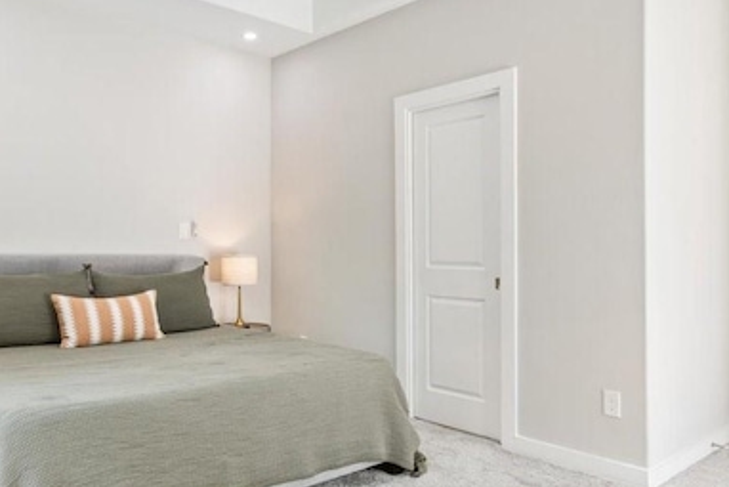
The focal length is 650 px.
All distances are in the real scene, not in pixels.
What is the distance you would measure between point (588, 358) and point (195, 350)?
6.29 feet

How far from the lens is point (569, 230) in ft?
11.0

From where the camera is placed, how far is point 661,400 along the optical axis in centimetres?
318

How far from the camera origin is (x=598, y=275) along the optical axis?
3242 millimetres

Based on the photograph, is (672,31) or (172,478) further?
(672,31)

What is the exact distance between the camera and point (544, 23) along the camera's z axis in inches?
135

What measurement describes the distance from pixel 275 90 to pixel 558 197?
2633 millimetres

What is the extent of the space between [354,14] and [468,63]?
94 centimetres

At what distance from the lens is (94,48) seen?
4113mm

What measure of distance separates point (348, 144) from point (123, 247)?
1.72 meters

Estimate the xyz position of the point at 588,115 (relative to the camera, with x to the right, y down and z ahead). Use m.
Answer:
(1.07, -0.62, 3.28)

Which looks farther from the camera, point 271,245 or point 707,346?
point 271,245

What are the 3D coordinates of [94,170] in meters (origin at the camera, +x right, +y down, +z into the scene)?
(-1.80, -0.49, 4.12)

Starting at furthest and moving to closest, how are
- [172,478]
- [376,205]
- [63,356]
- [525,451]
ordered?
[376,205]
[525,451]
[63,356]
[172,478]

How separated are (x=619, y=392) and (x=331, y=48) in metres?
2.95

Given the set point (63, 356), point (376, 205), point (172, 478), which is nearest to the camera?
point (172, 478)

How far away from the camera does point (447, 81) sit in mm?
3899

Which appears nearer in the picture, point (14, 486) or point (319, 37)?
point (14, 486)

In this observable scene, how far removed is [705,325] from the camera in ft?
12.0

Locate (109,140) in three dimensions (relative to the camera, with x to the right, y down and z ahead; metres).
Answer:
(-1.73, -0.70, 4.19)

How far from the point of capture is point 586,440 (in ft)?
10.7

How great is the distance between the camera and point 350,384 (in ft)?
9.39

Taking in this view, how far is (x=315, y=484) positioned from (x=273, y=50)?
3344 millimetres
